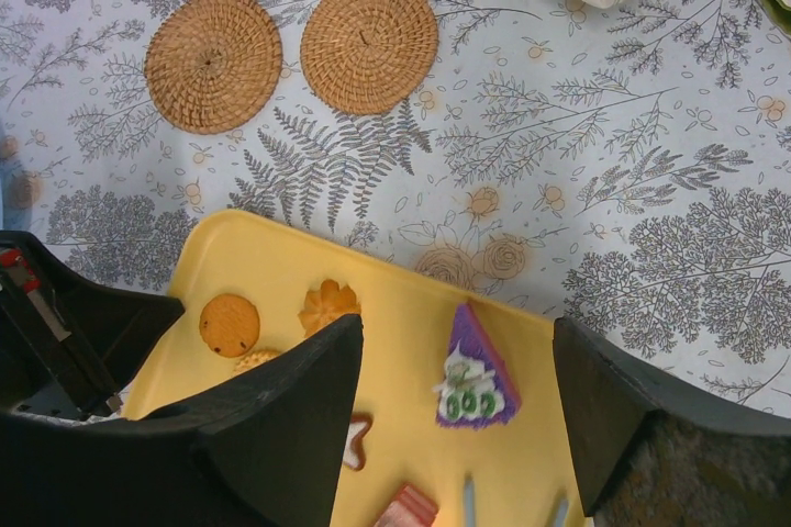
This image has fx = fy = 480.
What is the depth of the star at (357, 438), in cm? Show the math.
True size ≈ 3.5 cm
Edge pixels: (352, 468), (362, 414)
Size in pixels = √((362 − 352)² + (468 − 414)²) = 55 px
Distance from the camera = focal length × true size / size in pixels = 480 × 3.5 / 55 = 30.5 cm
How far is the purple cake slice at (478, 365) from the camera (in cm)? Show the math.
True size ≈ 6.2 cm
Edge pixels: (478, 321), (478, 428)
Size in pixels = 428 − 321 = 107 px
Distance from the camera = focal length × true size / size in pixels = 480 × 6.2 / 107 = 27.8 cm
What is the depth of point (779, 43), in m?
0.295
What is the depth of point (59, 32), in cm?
36.9
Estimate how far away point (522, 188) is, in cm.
30.9
